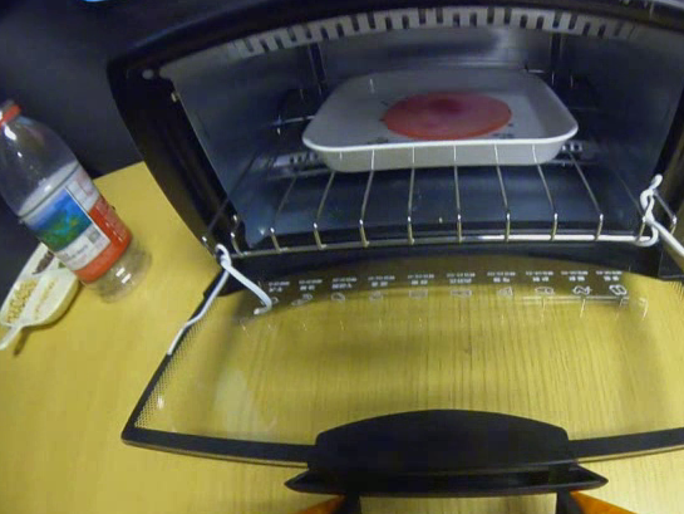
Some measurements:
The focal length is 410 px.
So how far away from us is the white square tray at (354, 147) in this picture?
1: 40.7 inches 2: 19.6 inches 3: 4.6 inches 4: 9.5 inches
4
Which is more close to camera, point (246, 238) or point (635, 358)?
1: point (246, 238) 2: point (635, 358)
2
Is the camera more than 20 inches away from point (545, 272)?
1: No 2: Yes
1
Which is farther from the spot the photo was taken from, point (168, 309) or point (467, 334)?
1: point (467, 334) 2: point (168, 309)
2
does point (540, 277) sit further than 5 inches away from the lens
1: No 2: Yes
2
